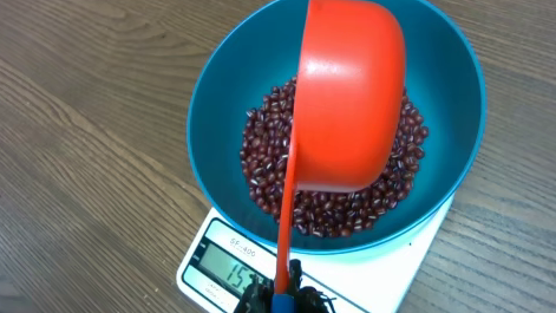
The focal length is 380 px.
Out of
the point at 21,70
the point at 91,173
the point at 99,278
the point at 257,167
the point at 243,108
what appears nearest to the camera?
the point at 257,167

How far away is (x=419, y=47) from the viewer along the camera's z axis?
0.782ft

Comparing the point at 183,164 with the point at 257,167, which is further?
the point at 183,164

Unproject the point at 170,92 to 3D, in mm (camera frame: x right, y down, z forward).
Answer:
(-105, -62, 381)

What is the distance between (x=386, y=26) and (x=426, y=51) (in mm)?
148

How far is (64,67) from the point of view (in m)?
0.437

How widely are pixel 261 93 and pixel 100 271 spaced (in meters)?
0.206

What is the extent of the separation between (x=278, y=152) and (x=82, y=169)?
225 mm

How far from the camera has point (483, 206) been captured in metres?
0.263

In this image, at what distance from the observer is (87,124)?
39.6cm

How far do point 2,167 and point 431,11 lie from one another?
0.433m

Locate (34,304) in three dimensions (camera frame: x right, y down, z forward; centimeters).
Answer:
(-21.3, 13.0, 33.9)

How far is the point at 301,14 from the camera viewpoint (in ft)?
0.836

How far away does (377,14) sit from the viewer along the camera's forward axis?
0.347ft

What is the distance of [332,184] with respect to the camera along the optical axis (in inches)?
4.33

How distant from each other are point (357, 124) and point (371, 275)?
0.176 m

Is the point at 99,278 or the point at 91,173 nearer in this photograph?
the point at 99,278

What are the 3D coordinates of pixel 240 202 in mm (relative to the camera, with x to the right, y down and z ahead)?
(-22, 28, 232)

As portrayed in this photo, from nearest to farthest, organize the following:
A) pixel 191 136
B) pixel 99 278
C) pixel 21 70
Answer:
1. pixel 191 136
2. pixel 99 278
3. pixel 21 70

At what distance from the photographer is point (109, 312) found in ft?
1.036

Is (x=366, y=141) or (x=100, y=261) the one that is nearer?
(x=366, y=141)

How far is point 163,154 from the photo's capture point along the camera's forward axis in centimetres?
35.7

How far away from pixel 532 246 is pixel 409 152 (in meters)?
0.105
